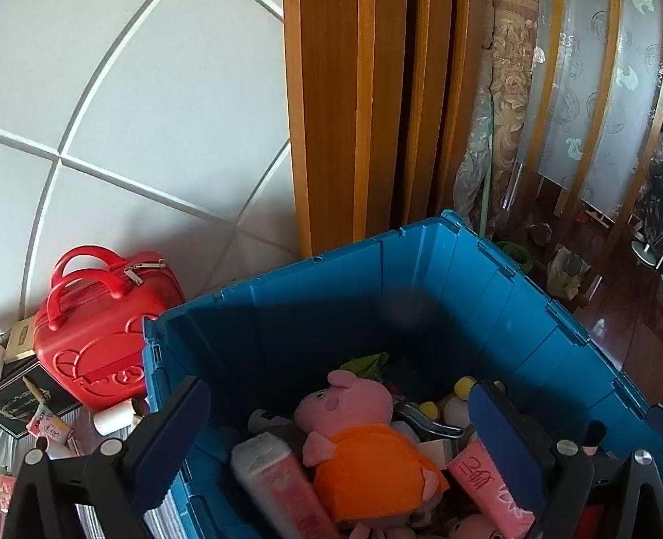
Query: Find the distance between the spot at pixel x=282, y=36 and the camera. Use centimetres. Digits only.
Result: 49
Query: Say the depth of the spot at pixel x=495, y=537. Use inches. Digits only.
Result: 8
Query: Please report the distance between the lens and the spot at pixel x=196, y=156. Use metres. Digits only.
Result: 0.54
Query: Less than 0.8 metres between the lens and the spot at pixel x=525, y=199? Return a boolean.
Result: false
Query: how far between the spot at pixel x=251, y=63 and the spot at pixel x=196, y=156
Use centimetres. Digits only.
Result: 21
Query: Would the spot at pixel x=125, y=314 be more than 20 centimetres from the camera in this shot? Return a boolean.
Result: true
